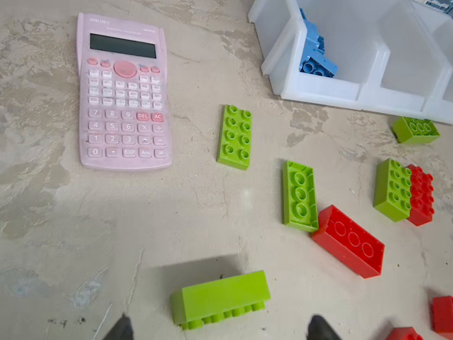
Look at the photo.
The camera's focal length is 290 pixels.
Splitting the image down the middle and listing items per half, on which half's list, left or right, does the pink calculator appear?
A. right B. left
Answer:
B
To drag the pink calculator away from the centre of the photo, which way should it be pulled, right or left?
A. left B. right
Answer:
A
